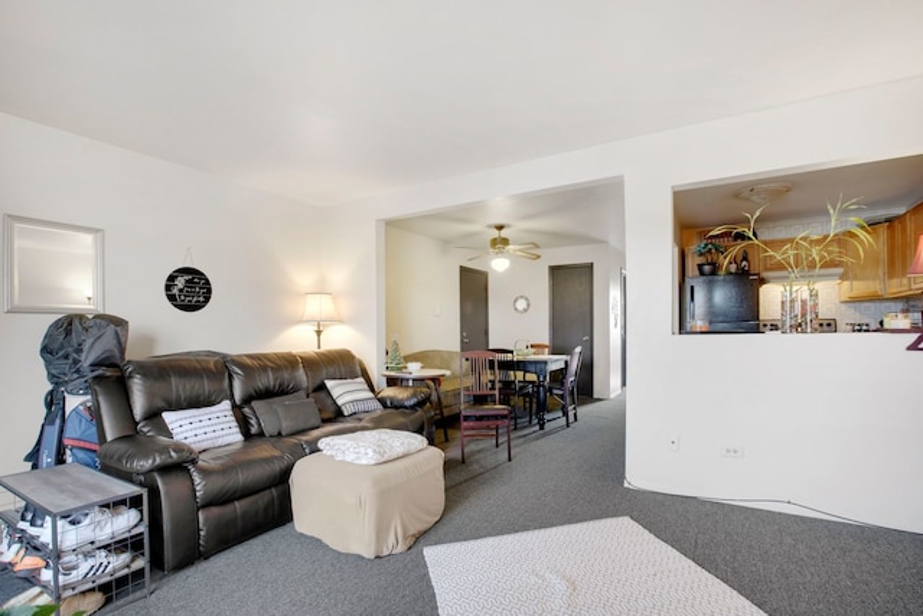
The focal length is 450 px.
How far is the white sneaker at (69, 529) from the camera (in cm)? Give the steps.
Edge pixels: (41, 531), (97, 520)
Physical size across the view ≈ 25.1 cm
Size in pixels = sqrt((97 - 41)^2 + (531 - 520)^2) = 57 px
Distance from the camera = focal length * physical size / size in pixels = 450 * 25.1 / 57 = 198.2 cm
